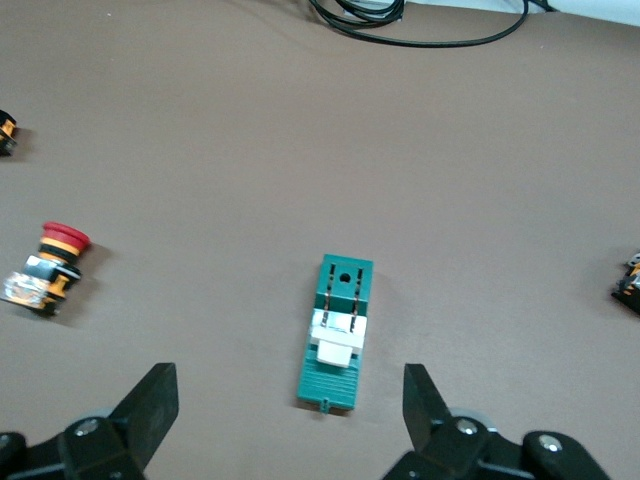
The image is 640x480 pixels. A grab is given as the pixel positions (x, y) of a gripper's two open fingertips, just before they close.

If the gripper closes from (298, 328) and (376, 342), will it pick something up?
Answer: Yes

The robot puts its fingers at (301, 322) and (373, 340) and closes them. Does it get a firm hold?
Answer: Yes

